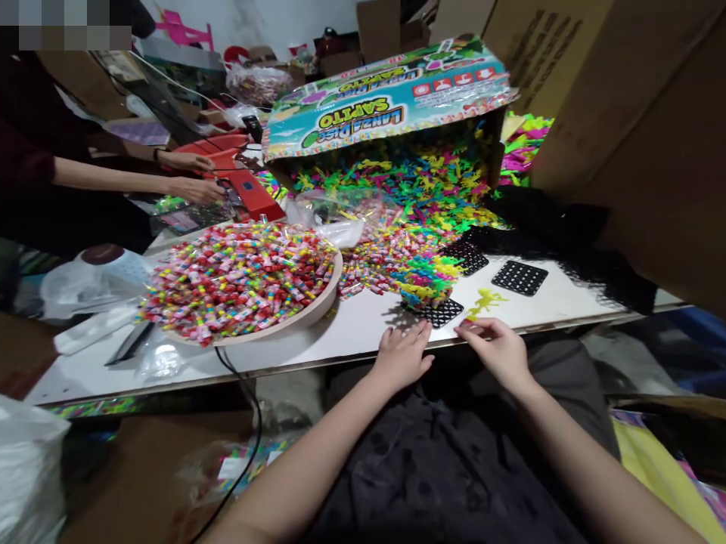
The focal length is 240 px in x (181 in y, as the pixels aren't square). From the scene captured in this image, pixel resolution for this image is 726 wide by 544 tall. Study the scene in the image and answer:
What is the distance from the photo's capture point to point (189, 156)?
31.26 inches

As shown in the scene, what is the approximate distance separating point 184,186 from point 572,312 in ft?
3.094

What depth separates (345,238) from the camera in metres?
0.521

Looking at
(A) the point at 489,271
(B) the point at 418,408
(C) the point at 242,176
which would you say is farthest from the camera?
(C) the point at 242,176

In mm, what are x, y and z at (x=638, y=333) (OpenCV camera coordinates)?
(1200, 356, 969)

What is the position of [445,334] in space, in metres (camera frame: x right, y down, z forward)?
(0.150, 0.150, 0.422)

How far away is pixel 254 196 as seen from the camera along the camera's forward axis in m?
0.784

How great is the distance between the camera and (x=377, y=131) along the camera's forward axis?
1.457 ft

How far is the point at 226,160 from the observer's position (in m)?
1.062

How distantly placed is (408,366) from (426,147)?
2.036 feet

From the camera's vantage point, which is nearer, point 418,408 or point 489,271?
point 418,408

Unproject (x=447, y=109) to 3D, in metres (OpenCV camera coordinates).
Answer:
(0.153, -0.387, 0.420)

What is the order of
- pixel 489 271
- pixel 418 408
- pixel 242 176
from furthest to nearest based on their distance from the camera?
pixel 242 176
pixel 489 271
pixel 418 408

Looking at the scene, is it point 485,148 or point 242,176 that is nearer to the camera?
point 485,148

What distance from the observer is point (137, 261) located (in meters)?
0.516

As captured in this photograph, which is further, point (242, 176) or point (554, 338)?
point (242, 176)

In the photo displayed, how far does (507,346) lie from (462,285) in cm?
20.3

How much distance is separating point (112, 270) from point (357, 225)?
19.78 inches

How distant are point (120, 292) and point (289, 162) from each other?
57.1cm

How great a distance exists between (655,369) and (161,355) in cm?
153.6

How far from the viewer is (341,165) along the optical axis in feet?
1.878

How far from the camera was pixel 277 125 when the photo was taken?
52.4 centimetres

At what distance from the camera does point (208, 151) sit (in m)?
1.176
